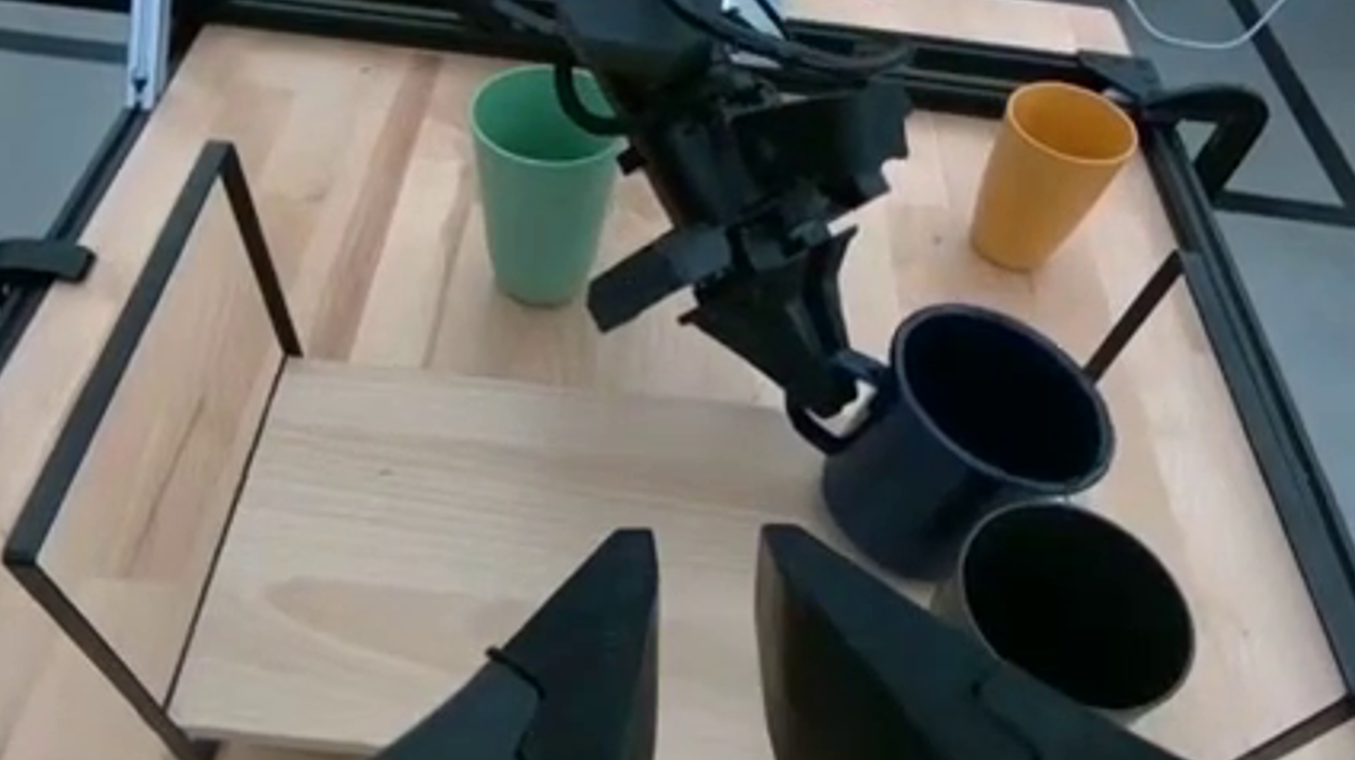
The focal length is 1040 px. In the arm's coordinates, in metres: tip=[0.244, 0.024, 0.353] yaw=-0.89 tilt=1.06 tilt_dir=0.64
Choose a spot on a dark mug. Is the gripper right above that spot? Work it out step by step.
Dark mug: at (998, 403)
Going straight down, the gripper lands: below the image
Offset right in the image ≈ 0.188 m
Offset up in the image ≈ 0.245 m
Image right, in the arm's axes = (cos(yaw), sin(yaw)) = (cos(-0.89), sin(-0.89)) = (0.629, -0.777)
Image up, in the arm's axes = (-sin(yaw), cos(yaw)) = (0.777, 0.629)
Move = offset right × image right + offset up × image up = 0.188 × (0.629, -0.777) + 0.245 × (0.777, 0.629) = (0.309, 0.008) m
Target = tip + move = (0.244, 0.024) + (0.309, 0.008) = (0.553, 0.032) m
Length of the move = √(0.309² + 0.008²) = 0.309 m
Lined up (within 0.02 m)? 0.309 ≥ 0.02, so no
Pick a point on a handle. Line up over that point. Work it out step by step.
Handle: at (870, 372)
Going straight down, the gripper lands: below the image
Offset right in the image ≈ 0.121 m
Offset up in the image ≈ 0.239 m
Image right, in the arm's axes = (cos(yaw), sin(yaw)) = (cos(-0.89), sin(-0.89)) = (0.629, -0.777)
Image up, in the arm's axes = (-sin(yaw), cos(yaw)) = (0.777, 0.629)
Move = offset right × image right + offset up × image up = 0.121 × (0.629, -0.777) + 0.239 × (0.777, 0.629) = (0.262, 0.056) m
Target = tip + move = (0.244, 0.024) + (0.262, 0.056) = (0.506, 0.080) m
Length of the move = √(0.262² + 0.056²) = 0.268 m
Lined up before moving (within 0.02 m)? 0.268 ≥ 0.02, so no
